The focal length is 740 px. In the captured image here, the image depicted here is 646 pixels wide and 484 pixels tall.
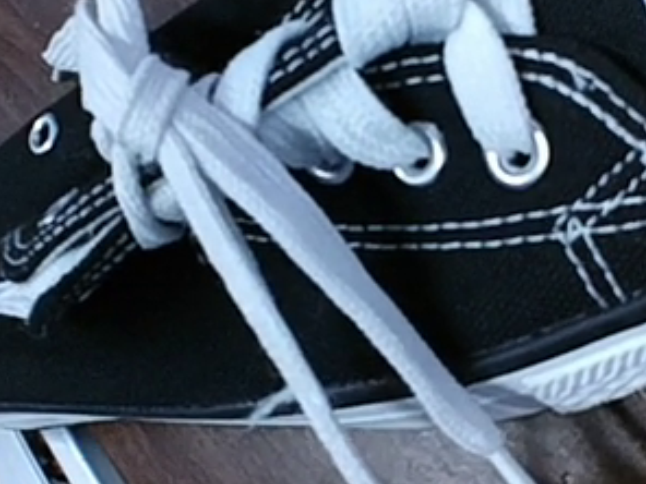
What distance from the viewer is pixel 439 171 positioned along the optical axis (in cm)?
10.0

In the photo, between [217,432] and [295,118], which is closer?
[295,118]

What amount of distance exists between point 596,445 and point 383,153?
58mm

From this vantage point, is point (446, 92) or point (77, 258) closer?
point (446, 92)

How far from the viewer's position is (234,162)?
0.304 ft

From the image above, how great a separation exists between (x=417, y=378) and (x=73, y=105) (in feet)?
0.301

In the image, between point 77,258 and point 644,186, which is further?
point 77,258

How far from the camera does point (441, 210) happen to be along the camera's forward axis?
3.93 inches

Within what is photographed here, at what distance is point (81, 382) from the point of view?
0.455ft

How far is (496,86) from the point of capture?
0.290 feet

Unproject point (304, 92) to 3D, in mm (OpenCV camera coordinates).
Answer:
(-3, -20, 97)

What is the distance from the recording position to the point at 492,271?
0.310 feet

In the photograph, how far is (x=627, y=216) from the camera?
0.082 meters

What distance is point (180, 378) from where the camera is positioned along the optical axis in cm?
12.6

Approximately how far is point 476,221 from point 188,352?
0.056 meters

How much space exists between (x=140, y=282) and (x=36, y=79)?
0.399ft

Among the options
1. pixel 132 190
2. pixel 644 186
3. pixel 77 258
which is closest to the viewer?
pixel 644 186

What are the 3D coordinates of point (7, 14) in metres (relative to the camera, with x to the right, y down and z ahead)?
(-0.114, -0.078, 0.240)

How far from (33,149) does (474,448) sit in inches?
4.27

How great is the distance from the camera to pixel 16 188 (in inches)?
5.94

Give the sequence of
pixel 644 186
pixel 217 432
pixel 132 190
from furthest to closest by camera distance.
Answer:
pixel 217 432
pixel 132 190
pixel 644 186

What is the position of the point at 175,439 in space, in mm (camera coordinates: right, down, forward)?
(-34, 44, 162)

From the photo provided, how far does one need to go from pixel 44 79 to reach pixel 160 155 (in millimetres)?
143
